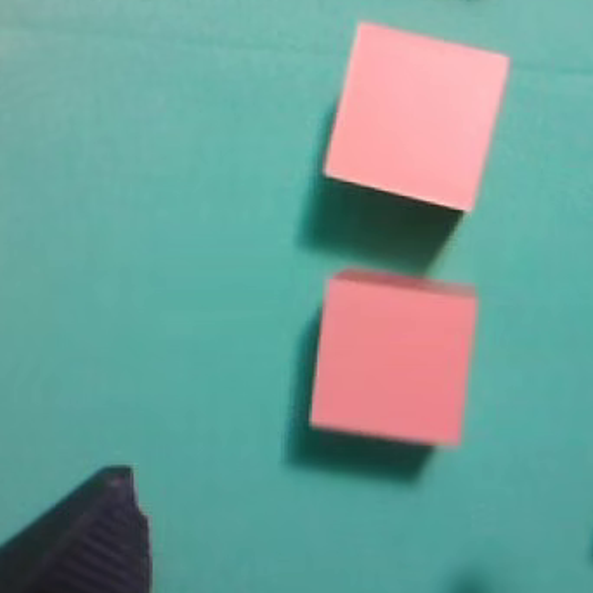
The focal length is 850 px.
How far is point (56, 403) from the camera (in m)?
0.201
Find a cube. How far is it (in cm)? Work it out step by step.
Position in the image: (420, 97)
Edge pixels: (397, 193), (435, 40)
Size in the image = sqrt((435 - 397)^2 + (193 - 40)^2) = 158 px
Physical size: about 3.0 cm
Distance from the camera = focal length * physical size / size in the image = 850 * 3.0 / 158 = 16.1 cm
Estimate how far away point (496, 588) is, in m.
0.199
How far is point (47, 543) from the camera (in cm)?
9.2
